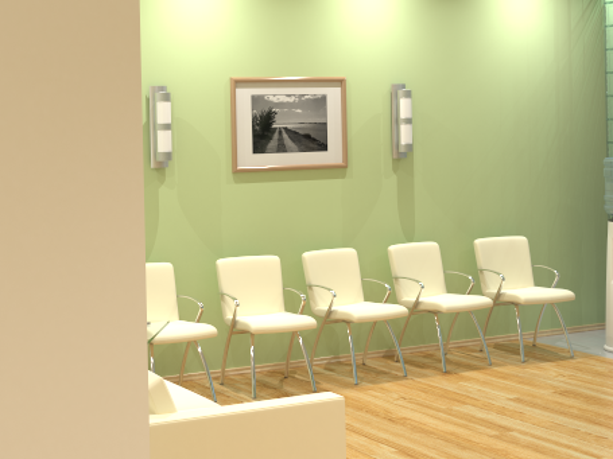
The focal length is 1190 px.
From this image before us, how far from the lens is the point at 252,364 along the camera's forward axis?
815 centimetres

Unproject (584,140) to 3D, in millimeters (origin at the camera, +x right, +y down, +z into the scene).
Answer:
(2349, -770, 10494)

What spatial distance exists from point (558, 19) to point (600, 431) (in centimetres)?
418

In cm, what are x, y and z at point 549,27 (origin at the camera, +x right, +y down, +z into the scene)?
(203, -170, 1022)

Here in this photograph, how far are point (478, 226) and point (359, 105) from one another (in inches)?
59.6

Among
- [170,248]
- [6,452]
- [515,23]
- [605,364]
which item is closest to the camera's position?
[6,452]

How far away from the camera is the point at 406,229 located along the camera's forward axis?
958 cm

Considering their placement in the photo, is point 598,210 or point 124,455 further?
point 598,210

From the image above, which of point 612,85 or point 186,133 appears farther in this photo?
point 612,85

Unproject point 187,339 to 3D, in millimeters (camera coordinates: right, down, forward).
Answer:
(-772, 716, 7812)

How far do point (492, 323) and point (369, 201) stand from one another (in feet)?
5.19

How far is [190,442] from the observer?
457 centimetres

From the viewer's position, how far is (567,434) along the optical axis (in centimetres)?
726

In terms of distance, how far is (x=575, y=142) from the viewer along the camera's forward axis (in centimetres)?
1045

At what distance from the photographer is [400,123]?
934 cm

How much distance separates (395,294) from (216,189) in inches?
70.6

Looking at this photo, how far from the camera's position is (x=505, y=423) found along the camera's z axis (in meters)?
7.50

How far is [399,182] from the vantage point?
375 inches

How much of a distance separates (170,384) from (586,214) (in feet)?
17.8

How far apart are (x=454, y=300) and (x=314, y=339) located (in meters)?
1.08

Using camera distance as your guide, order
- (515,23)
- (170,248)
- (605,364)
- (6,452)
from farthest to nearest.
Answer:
(515,23) → (605,364) → (170,248) → (6,452)

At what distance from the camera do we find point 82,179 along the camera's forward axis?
3.81 metres
